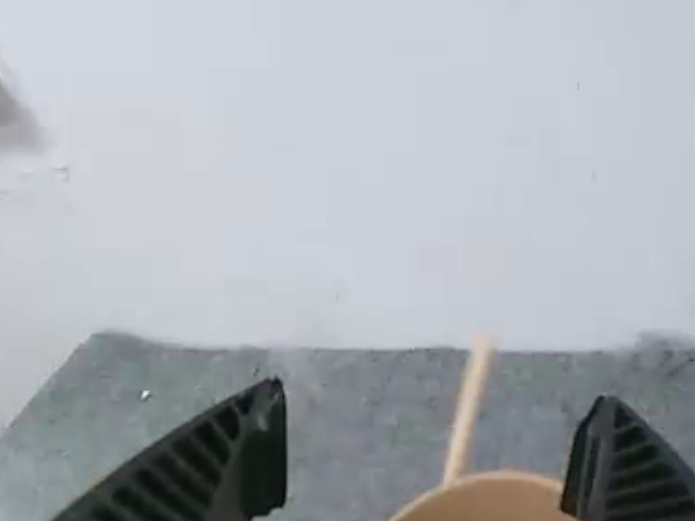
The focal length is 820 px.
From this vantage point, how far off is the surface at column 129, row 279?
25.7 inches
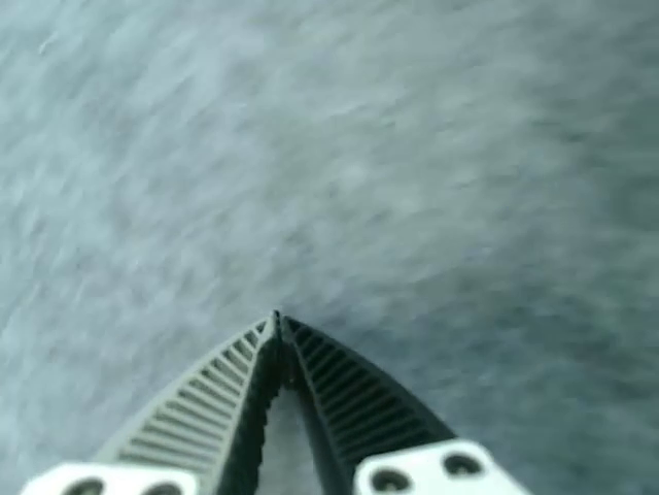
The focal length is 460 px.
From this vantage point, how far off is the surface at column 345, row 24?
4.9 inches
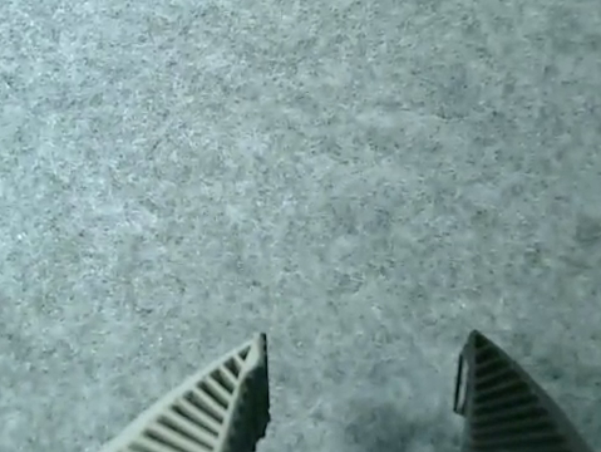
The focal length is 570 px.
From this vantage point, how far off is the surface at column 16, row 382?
7.0 inches
